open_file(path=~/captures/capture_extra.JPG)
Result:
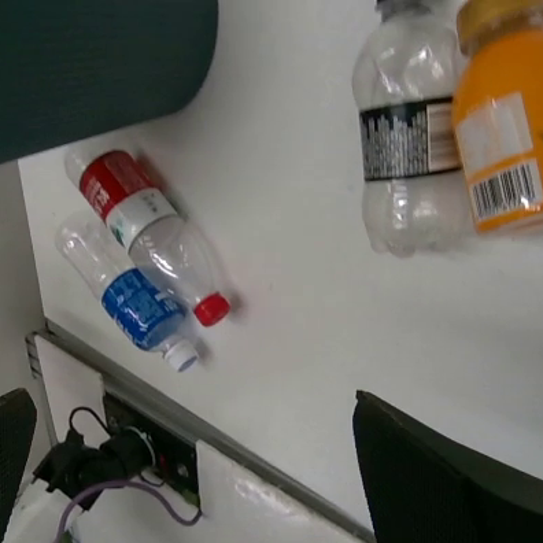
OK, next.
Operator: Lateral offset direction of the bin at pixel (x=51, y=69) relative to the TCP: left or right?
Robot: left
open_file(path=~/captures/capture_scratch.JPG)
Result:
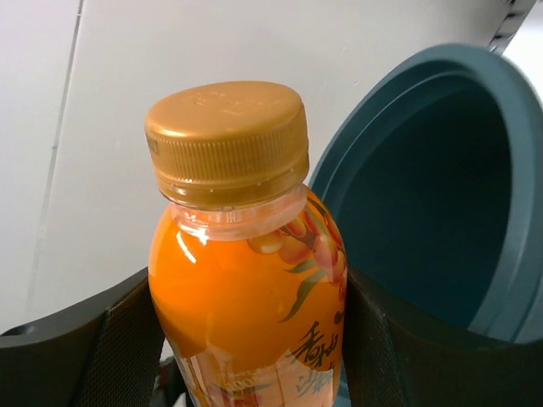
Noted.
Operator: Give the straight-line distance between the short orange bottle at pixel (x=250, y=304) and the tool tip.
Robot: ~6.0 cm
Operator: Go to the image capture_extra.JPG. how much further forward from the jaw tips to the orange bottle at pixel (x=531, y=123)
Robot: ~14.6 cm
